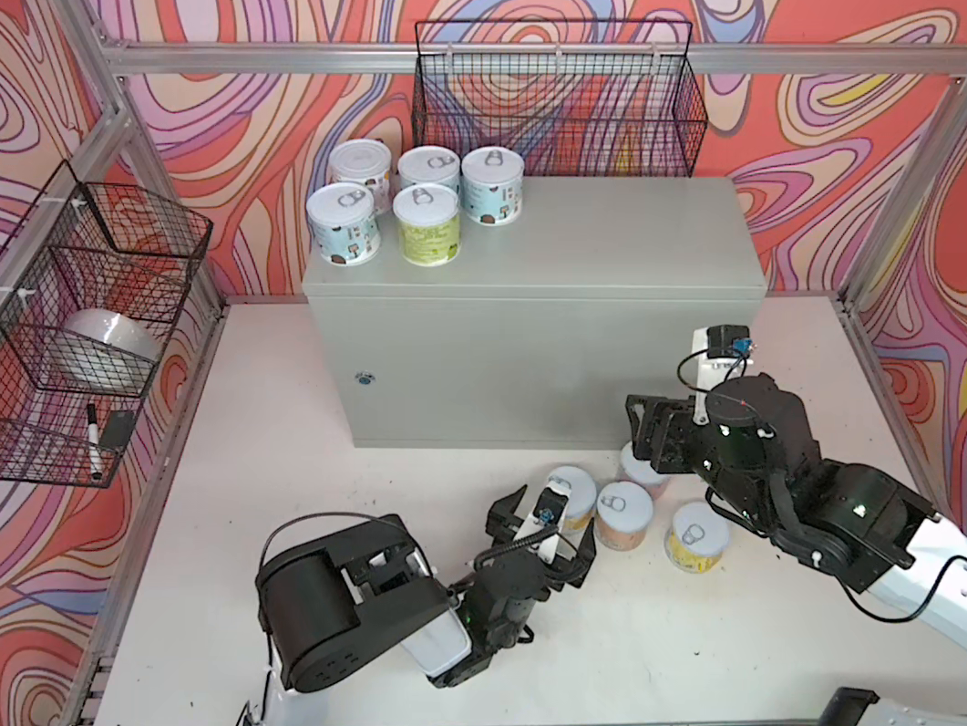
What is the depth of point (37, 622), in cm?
80.0
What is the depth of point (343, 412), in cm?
95.9
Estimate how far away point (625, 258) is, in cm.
79.0
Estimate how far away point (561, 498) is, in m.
0.767
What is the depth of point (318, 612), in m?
0.490
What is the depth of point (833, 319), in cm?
122.7
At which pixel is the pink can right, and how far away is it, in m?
(633, 468), 0.950 m
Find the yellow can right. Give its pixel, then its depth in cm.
(696, 539), 87.9 cm
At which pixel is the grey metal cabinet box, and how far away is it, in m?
(613, 268), 0.785 m
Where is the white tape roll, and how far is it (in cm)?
(99, 347), 70.7 cm
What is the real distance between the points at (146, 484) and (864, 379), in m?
1.179
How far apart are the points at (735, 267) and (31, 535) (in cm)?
89.0
